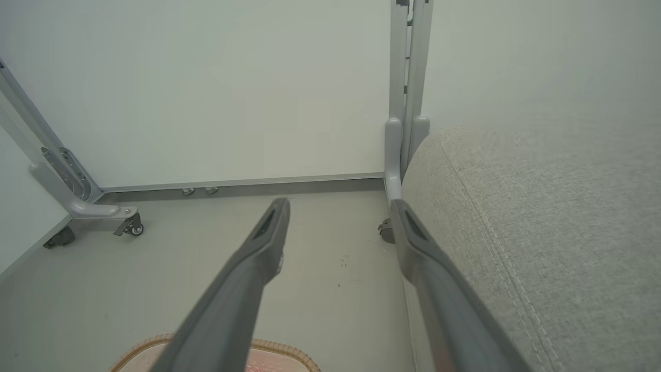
Prompt: Do you think point (185, 13) or point (206, 148) is closer to the camera? Reply in plain English.
Response: Going with point (185, 13).

Prompt: What distance separates the upright post at (408, 103) from point (185, 13)? Reply in plain English.
Response: ~53.8 centimeters

Prompt: What depth would a depth sensor at the camera report for the upright post at (408, 103)? Reply in plain English.
Response: About 61.7 centimeters from the camera.

Prompt: Okay, point (156, 245) versus point (388, 31): which one's closer to the camera? Reply in plain English.
Response: Point (388, 31) is the nearer one.

Prompt: Estimate depth: point (459, 93). Reply in plain English.
Response: 59.5 centimeters, roughly.

Prompt: is the camera less than 100 centimeters away from point (304, 115)
(Y/N)
Response: Y

Prompt: How long would a straight line from point (304, 115) to point (388, 31) be? Reply in plain English.
Response: About 26.6 centimeters apart.

